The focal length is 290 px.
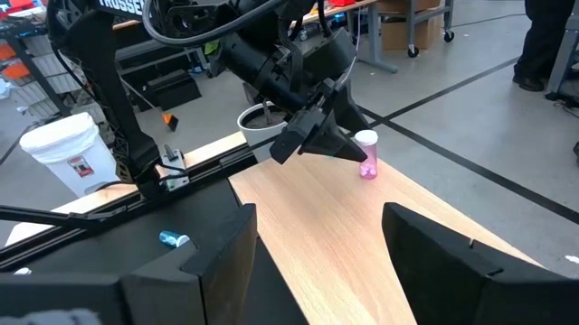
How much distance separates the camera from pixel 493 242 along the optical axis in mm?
275

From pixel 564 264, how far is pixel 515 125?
1127 mm

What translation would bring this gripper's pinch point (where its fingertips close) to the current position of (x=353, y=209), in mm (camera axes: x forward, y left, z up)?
(237, -64, -36)

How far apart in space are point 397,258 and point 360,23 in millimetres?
4126

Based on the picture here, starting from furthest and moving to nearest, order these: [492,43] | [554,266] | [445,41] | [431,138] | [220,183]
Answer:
1. [445,41]
2. [492,43]
3. [431,138]
4. [554,266]
5. [220,183]

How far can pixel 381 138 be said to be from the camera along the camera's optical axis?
7.196 feet

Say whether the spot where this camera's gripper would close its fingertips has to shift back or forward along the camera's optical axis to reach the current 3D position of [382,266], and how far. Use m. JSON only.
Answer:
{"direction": "forward", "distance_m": 0.171}

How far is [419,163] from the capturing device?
74.00 inches

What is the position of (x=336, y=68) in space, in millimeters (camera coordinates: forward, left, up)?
(312, -48, 103)

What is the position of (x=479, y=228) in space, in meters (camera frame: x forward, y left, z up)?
(0.291, -0.190, -0.065)

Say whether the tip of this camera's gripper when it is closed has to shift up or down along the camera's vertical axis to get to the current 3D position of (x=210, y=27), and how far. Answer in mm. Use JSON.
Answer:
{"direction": "up", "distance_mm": 161}

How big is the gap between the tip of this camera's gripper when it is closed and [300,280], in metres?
0.203

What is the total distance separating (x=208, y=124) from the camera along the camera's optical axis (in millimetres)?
3037

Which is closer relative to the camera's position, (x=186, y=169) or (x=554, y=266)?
(x=186, y=169)

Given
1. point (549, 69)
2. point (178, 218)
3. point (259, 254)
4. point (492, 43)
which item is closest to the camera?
point (259, 254)

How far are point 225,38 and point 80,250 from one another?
1.857 ft

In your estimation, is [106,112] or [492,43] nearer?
[106,112]

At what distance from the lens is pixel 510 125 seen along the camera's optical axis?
198.6 cm

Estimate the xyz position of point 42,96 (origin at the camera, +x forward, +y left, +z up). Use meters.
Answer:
(2.171, 1.870, 0.512)

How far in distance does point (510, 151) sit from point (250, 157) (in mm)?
1800

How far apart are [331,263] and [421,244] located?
23.1cm

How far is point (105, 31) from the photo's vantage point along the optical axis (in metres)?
0.455

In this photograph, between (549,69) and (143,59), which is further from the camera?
(143,59)

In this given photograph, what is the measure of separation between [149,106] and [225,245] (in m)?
4.043

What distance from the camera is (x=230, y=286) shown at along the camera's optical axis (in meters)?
0.074

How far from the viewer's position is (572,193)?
4.753 ft

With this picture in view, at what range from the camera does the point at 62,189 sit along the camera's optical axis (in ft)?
7.957
